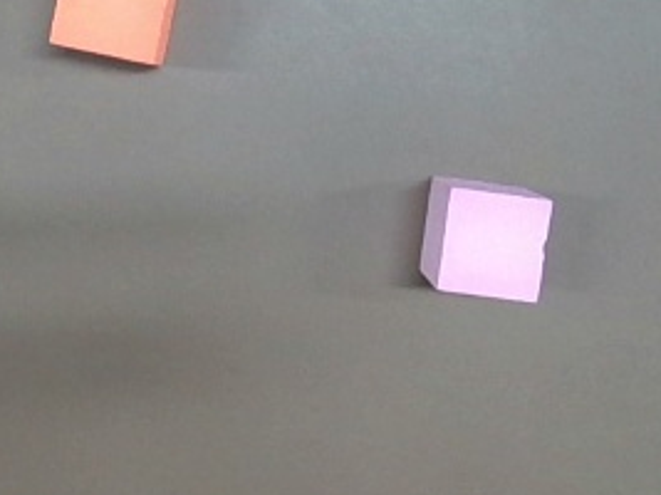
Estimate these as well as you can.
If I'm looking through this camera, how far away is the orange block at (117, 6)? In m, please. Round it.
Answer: That's 0.53 meters.
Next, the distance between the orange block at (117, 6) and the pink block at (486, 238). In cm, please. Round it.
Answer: Estimated: 25 centimeters.
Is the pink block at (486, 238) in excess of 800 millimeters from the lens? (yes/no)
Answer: no
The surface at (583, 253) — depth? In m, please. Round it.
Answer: Close to 0.64 meters.
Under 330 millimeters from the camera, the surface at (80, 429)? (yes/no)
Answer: no
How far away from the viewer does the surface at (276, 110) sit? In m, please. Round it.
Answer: The depth is 0.60 meters.
